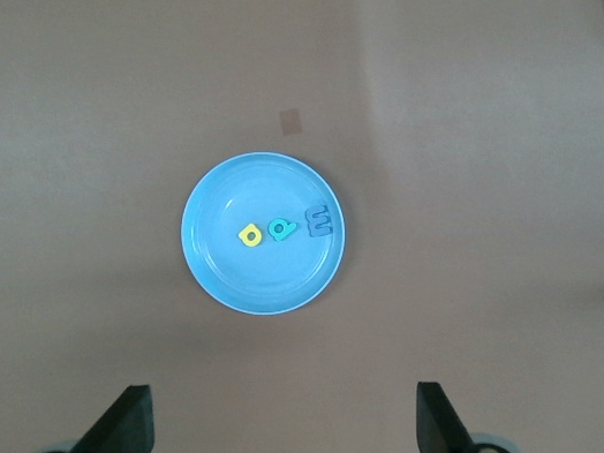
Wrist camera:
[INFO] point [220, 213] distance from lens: 55.8 cm
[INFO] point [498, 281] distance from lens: 55.4 cm
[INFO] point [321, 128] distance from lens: 54.8 cm
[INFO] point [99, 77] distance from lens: 55.7 cm
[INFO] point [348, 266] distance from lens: 56.4 cm
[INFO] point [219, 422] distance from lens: 59.4 cm
